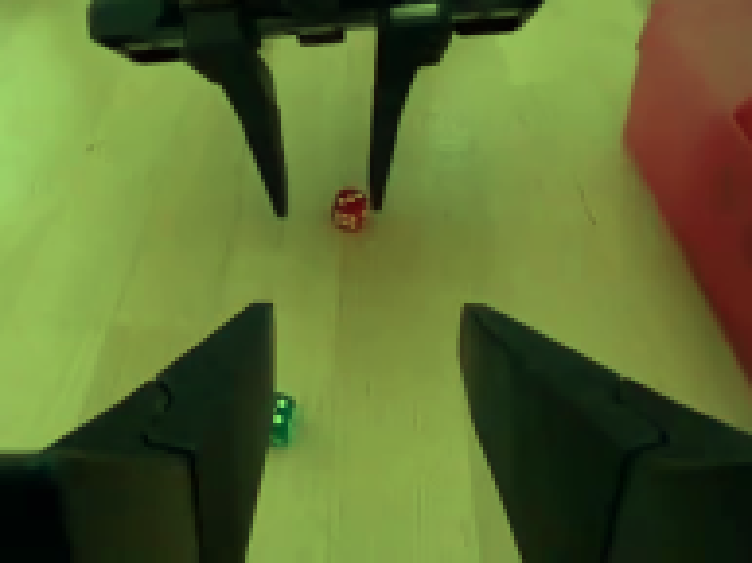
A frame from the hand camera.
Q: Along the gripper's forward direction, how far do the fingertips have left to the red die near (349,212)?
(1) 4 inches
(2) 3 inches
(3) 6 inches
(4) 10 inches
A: 3
